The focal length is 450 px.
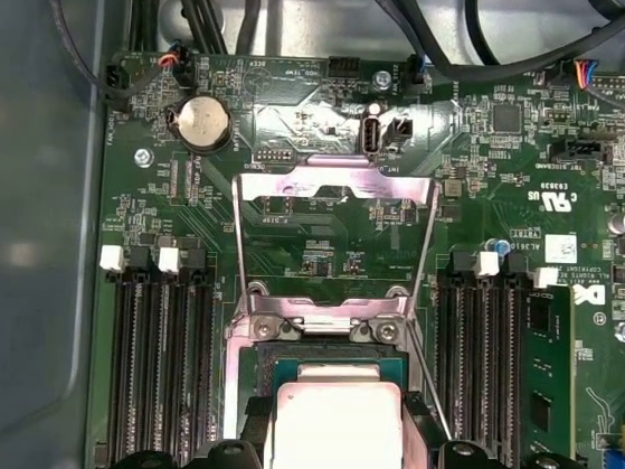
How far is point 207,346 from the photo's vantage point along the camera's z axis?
0.170m

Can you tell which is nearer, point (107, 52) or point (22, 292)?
point (22, 292)

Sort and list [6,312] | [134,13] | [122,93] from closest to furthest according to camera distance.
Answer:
[6,312]
[122,93]
[134,13]

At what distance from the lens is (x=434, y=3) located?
0.198m

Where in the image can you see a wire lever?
[240,242]

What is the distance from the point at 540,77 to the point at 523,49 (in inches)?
0.85

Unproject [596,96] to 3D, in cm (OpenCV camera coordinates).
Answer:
(10.8, -5.2, 16.6)

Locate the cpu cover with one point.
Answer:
(334,186)

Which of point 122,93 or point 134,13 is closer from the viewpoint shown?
point 122,93

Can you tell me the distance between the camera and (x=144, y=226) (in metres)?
0.174

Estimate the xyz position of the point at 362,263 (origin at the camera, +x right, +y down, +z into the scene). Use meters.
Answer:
(0.020, 0.011, 0.176)

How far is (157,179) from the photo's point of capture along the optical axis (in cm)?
17.5

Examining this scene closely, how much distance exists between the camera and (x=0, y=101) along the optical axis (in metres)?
0.120

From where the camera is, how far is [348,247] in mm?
176

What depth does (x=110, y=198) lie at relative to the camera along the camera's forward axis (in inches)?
6.86

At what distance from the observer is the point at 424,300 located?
0.572 ft

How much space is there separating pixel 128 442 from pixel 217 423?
0.034 metres

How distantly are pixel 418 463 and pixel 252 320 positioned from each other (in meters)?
0.076

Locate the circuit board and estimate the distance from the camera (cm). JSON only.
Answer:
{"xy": [492, 181], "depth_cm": 17.9}

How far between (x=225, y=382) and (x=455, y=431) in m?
0.090
